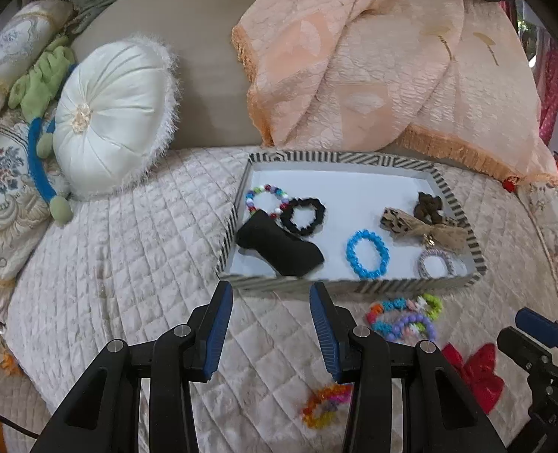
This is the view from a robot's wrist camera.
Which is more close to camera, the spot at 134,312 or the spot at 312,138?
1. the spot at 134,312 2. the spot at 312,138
1.
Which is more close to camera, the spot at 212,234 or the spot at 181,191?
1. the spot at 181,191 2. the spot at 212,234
2.
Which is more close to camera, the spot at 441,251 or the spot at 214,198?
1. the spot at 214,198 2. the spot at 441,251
2.
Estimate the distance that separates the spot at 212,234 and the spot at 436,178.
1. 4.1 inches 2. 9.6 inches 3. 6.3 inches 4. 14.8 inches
4.
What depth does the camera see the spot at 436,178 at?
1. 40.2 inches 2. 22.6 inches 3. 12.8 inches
3.
